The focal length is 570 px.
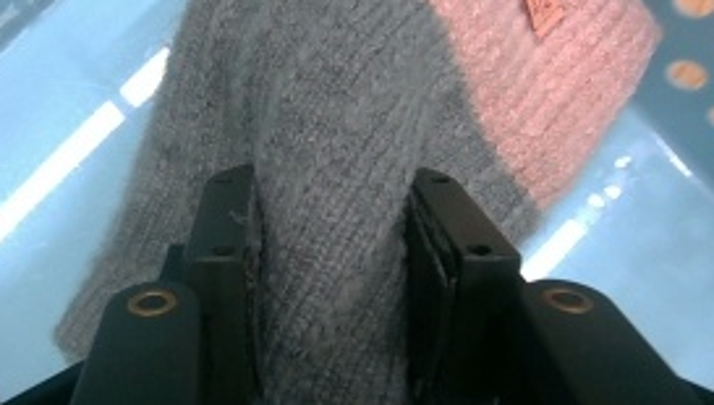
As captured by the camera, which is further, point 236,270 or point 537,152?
point 537,152

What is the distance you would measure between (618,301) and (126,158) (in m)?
0.138

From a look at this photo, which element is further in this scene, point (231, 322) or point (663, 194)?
point (663, 194)

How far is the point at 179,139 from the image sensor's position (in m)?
0.111

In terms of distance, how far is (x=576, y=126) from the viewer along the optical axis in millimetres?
125

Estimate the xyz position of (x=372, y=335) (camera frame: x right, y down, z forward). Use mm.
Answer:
(2, 21, 91)

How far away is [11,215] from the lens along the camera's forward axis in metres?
0.135

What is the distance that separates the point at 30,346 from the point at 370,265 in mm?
97

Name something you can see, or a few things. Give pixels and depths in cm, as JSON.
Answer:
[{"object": "grey-and-pink knitted fabric", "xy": [351, 108], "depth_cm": 9.8}]

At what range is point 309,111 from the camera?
0.317ft

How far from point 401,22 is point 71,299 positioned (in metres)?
0.103

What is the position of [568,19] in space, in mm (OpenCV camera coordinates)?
(40, -35, 114)

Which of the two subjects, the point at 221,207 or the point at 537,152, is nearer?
the point at 221,207

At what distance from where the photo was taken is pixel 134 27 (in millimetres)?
147

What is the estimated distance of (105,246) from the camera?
0.132 meters

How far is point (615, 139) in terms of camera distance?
0.548 feet

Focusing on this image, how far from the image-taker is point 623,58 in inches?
4.86
